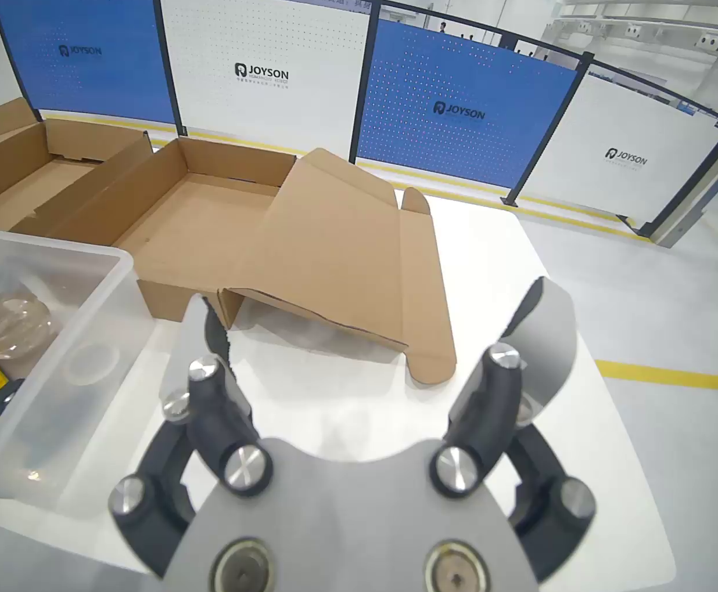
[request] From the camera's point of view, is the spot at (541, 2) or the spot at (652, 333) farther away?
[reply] The spot at (541, 2)
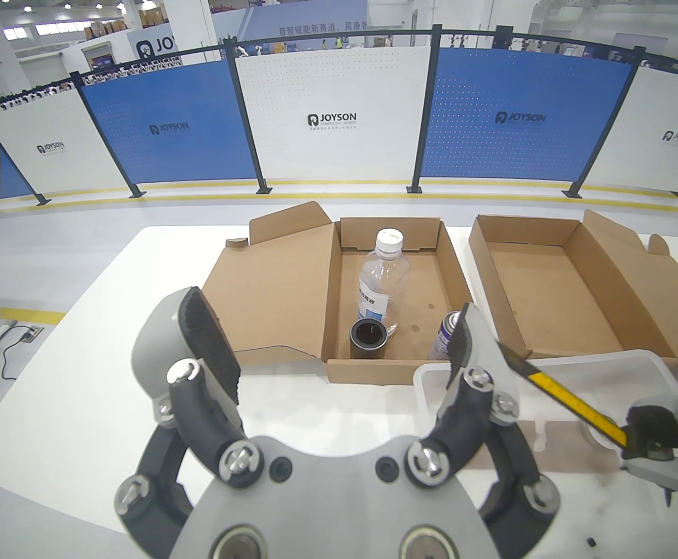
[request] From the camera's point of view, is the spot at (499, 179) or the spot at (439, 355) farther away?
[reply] The spot at (499, 179)
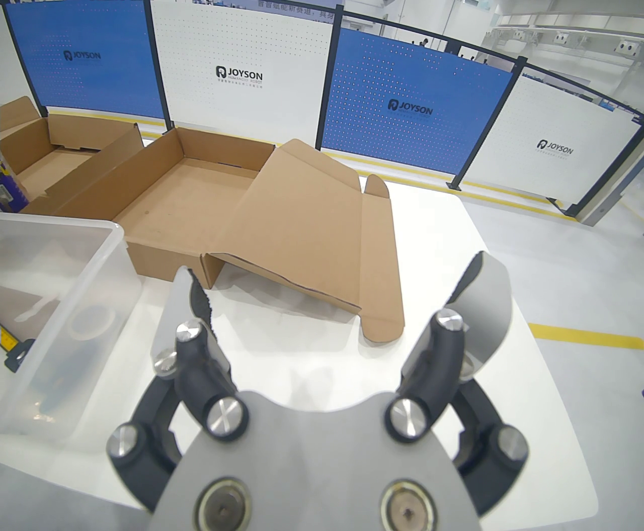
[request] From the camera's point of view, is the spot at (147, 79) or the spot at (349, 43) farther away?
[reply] The spot at (147, 79)
